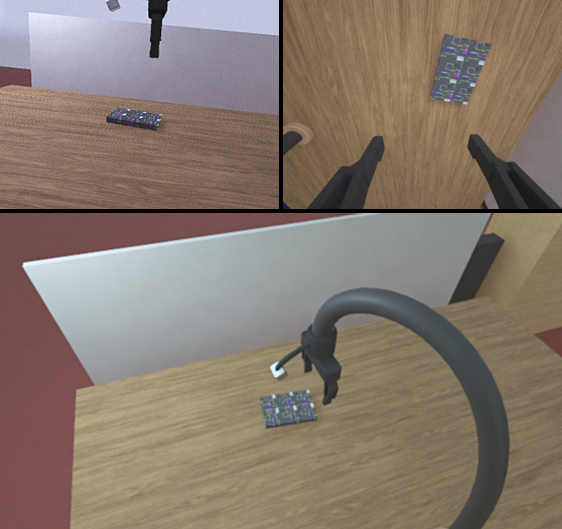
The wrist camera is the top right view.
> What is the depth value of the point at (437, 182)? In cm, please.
59.8 cm
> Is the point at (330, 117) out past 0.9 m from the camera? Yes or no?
no
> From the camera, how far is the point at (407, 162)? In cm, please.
51.7 cm
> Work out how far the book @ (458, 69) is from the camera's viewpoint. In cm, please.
31.0 cm
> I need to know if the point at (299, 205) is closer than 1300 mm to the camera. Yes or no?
yes
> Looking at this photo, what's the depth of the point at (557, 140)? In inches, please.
19.8 in
